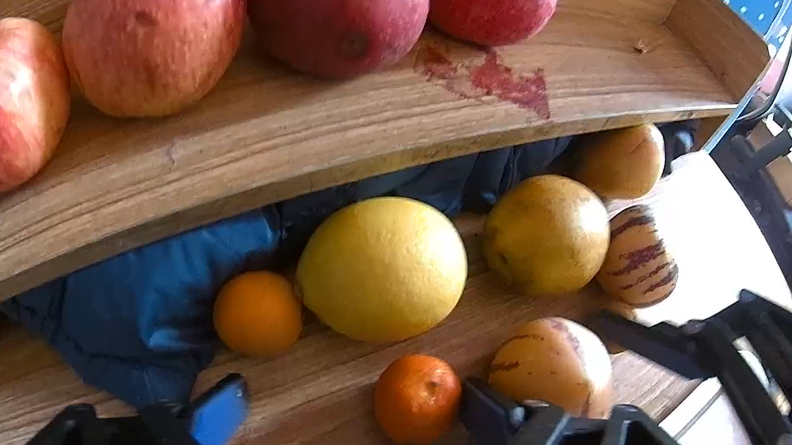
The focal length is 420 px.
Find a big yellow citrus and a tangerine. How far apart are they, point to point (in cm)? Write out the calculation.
Big yellow citrus: pixel (384, 270), depth ≈ 13.7 cm
Tangerine: pixel (418, 398), depth ≈ 13.7 cm
Gap in the image plane ≈ 4.5 cm
Depth gap = 13.7 - 13.7 = 0.0 cm
Total distance = sqrt(gap in the image plane^2 + depth gap^2) = sqrt(4.5^2 + 0.0^2) = 4.5 cm
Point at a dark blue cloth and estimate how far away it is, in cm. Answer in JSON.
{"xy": [139, 320], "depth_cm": 12.9}
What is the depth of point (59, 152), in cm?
11.8
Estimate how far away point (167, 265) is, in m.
0.128
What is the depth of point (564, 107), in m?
0.157
